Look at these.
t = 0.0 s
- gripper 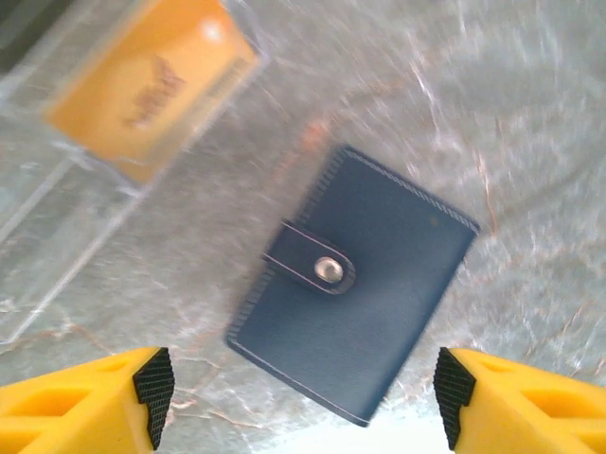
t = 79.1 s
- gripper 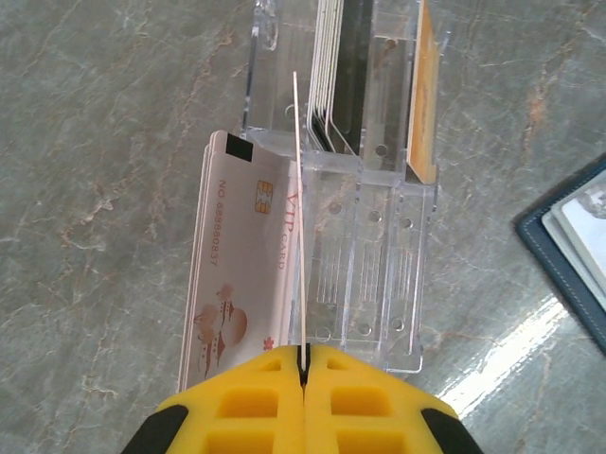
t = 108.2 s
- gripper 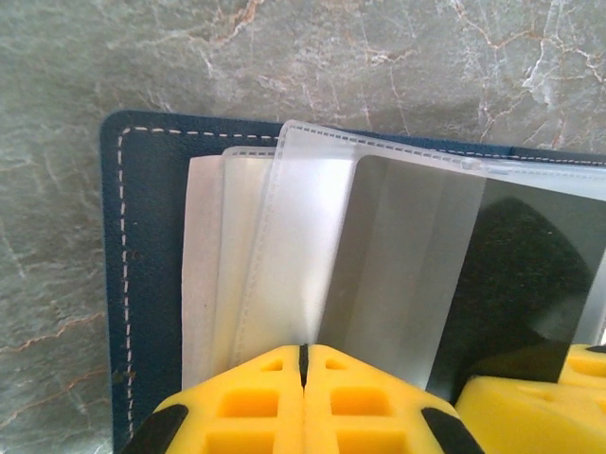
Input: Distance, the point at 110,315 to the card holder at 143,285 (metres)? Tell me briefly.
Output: Roughly 0.009 metres.
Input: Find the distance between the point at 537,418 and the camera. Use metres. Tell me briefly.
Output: It's roughly 0.072 metres from the lens.
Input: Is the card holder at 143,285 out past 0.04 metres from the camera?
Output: yes
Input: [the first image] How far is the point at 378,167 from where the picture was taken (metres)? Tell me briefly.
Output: Somewhere near 0.166 metres.
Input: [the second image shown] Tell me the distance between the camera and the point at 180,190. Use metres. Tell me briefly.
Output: That's 0.226 metres.
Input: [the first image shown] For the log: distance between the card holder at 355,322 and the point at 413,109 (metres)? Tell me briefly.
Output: Around 0.109 metres, point to point.
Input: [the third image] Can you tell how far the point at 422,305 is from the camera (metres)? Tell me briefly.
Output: 0.090 metres.
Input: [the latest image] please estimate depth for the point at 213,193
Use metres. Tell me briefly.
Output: 0.076 metres.
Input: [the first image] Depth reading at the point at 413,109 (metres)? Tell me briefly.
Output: Approximately 0.188 metres.
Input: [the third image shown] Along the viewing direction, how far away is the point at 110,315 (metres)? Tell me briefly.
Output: The depth is 0.076 metres.
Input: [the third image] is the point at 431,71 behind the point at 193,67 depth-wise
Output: yes
